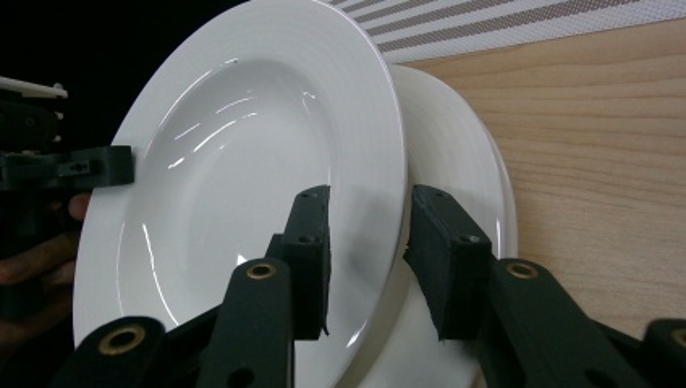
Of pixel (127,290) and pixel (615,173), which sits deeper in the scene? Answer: Pixel (127,290) is the farther one.
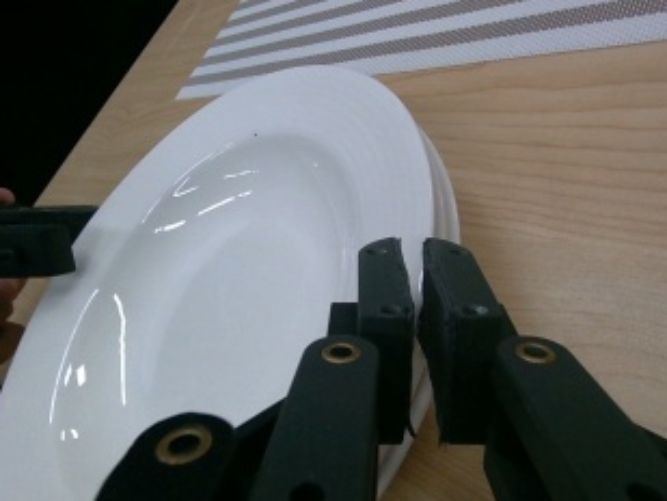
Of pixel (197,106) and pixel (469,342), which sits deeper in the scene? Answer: Pixel (197,106) is the farther one.
